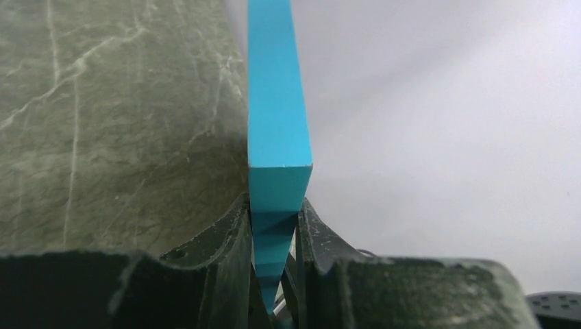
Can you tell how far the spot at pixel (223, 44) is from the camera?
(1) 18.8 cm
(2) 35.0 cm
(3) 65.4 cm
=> 3
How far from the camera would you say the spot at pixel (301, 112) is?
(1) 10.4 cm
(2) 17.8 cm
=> 1
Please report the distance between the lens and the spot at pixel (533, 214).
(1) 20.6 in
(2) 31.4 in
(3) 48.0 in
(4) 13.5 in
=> 1
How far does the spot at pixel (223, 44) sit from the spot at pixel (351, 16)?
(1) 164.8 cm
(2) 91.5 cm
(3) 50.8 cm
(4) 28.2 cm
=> 4
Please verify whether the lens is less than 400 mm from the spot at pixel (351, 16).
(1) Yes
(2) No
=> 2
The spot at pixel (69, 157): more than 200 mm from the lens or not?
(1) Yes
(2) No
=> 1
